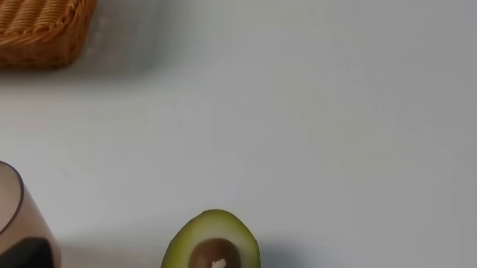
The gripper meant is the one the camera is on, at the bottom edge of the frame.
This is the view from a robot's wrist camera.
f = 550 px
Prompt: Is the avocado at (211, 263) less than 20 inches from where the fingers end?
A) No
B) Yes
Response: B

